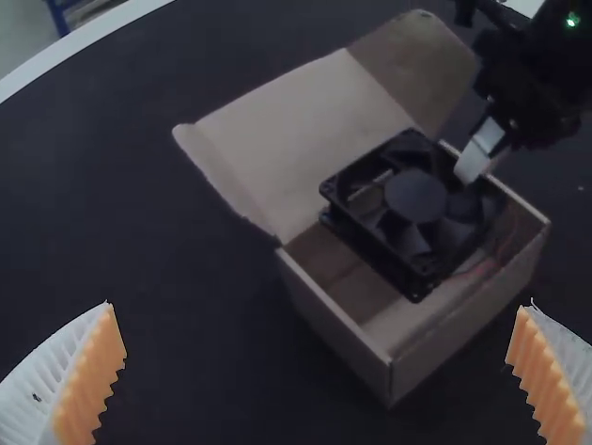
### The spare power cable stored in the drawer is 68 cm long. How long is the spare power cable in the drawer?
68 cm

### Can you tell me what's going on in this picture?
A black cooling fan sits tilted in an open cardboard box on a dark table, with a robotic gripper reaching in at the upper right and another gripper's ribbed fingertips at the bottom edges.

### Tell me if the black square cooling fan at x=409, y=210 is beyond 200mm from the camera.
Yes.

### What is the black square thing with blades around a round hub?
It's a cooling fan.

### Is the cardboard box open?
Yes, it's open.

